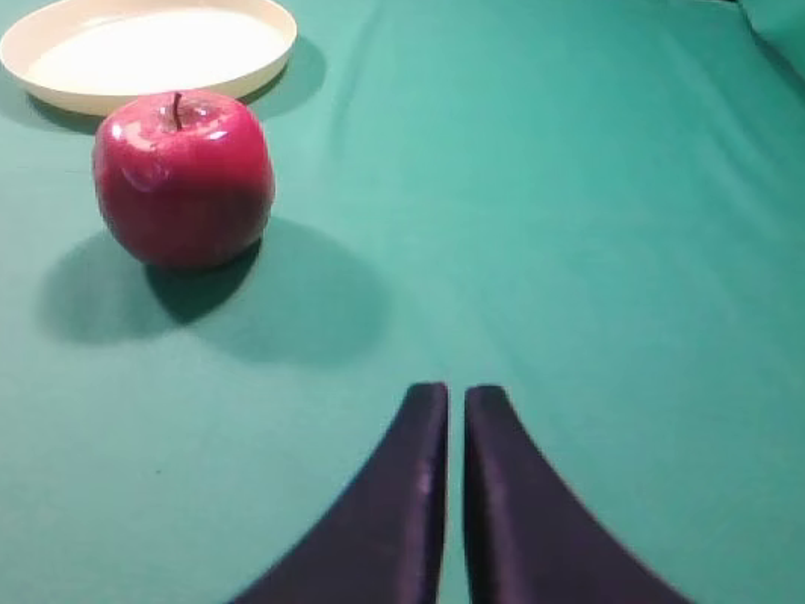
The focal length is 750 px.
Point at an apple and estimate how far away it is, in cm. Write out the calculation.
Location: (182, 164)
Edge pixels: (171, 92), (196, 269)
Size in pixels = √((196 - 171)² + (269 - 92)²) = 179 px
Physical size ≈ 7.7 cm
Depth = focal length · physical size / size in pixels = 750 · 7.7 / 179 = 32.3 cm
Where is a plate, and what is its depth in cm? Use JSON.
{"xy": [97, 50], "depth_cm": 49.5}
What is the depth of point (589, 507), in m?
0.255
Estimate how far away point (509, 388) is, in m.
0.293
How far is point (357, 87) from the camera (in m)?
0.480
